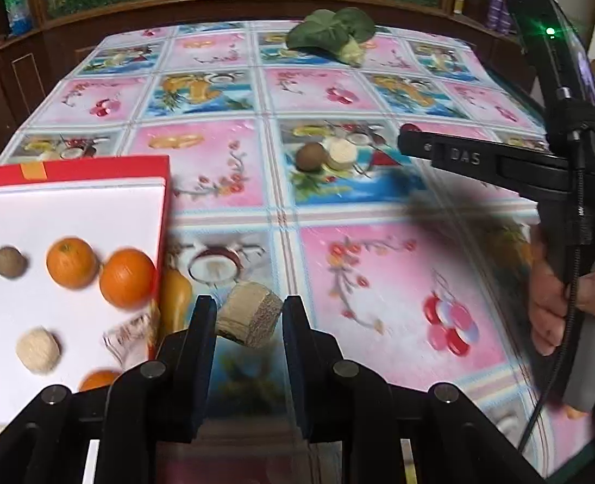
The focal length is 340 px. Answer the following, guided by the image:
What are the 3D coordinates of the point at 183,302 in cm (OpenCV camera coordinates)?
(-6.7, 3.6, 18.9)

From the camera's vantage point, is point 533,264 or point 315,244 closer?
point 533,264

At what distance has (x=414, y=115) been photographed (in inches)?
14.42

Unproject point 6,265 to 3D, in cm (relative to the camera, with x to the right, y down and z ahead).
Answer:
(-18.3, 1.9, 15.4)

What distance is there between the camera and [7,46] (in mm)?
770

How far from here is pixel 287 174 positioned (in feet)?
0.897

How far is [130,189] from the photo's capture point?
0.238 meters

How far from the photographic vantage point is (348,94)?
15.16 inches

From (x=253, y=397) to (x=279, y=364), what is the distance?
0.023m

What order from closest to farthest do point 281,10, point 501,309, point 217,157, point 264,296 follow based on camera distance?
point 264,296, point 501,309, point 217,157, point 281,10

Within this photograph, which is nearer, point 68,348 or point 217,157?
point 68,348

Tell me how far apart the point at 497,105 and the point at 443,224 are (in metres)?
0.350

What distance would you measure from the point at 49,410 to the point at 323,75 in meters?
0.463

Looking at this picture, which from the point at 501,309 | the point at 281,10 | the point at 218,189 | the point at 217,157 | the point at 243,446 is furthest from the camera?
the point at 281,10

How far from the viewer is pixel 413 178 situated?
288 mm

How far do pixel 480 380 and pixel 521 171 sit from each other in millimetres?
125

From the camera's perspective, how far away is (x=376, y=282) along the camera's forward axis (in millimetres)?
213

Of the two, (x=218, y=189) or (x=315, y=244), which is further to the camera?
(x=218, y=189)

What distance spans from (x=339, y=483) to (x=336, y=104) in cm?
35.9

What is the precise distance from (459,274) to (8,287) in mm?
313

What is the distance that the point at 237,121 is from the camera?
321 millimetres

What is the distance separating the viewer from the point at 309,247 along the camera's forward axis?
0.226 metres

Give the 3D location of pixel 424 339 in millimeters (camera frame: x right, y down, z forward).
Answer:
(78, 59, 188)
